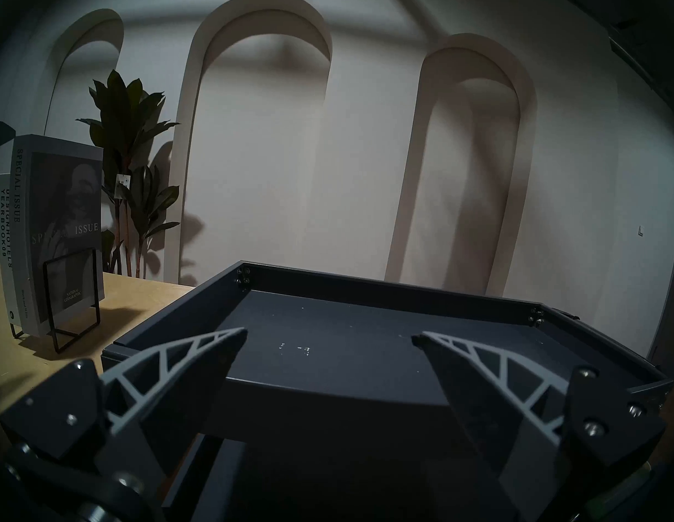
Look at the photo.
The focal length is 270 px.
The spot at (364, 342) appears at a camera distance of 0.39 m.
From where the picture was taken, the spot at (383, 90) is about 1.37 m away.
The nearer to the camera, of the spot at (441, 17) and the spot at (266, 414), is the spot at (266, 414).
Ranking the spot at (484, 105) and the spot at (200, 510) by depth, the farther comes out as the spot at (484, 105).
Measured from the camera, the spot at (285, 190) is 1.61 m away.
The real-world distance between the spot at (383, 90) and the spot at (364, 342) is approximately 1.45 m.
